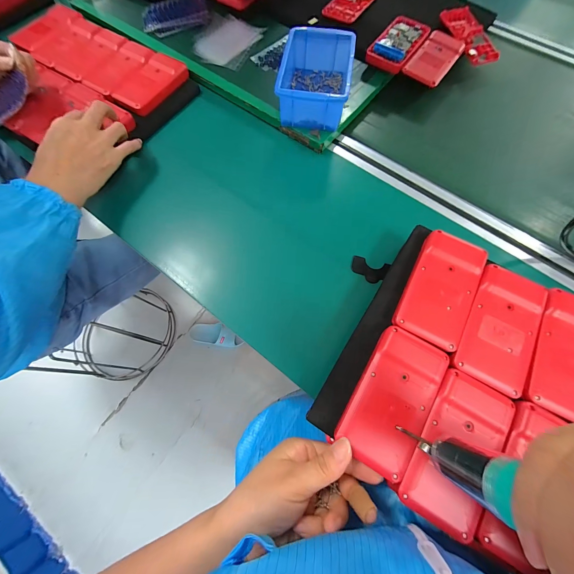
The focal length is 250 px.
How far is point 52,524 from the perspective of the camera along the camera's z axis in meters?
0.844

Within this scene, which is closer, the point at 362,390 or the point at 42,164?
the point at 362,390

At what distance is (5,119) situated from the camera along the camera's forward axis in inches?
14.01

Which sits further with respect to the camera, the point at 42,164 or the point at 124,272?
the point at 124,272

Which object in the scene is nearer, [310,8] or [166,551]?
[166,551]

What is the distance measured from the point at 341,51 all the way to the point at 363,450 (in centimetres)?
53.3

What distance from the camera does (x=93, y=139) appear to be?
0.312m

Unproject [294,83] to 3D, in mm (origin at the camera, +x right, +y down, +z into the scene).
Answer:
(12, -326, 398)

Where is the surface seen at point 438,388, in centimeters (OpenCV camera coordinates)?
(13.6, 9.1, 22.3)

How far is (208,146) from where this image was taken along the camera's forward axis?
0.391 metres

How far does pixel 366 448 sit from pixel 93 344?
118.4 cm

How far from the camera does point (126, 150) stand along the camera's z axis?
0.338m

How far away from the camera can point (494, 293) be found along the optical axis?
0.815 feet

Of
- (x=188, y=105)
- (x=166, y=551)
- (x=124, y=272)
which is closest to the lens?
(x=166, y=551)

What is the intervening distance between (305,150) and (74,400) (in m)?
1.278

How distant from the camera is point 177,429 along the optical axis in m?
0.913

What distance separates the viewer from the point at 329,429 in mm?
228

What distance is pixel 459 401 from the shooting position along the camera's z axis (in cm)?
21.8

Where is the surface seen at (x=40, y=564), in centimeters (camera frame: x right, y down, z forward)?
(-75.7, 85.2, 76.3)

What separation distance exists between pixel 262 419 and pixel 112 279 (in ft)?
1.314

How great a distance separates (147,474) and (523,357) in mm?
1115

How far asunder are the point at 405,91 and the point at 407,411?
490 millimetres

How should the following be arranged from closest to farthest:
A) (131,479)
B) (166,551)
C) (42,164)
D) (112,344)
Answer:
(166,551), (42,164), (131,479), (112,344)
